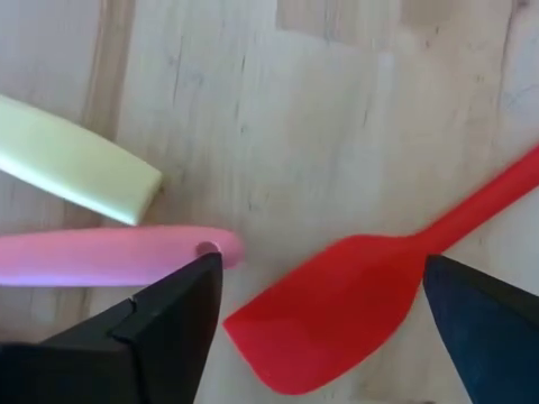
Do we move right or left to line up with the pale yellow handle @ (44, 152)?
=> left
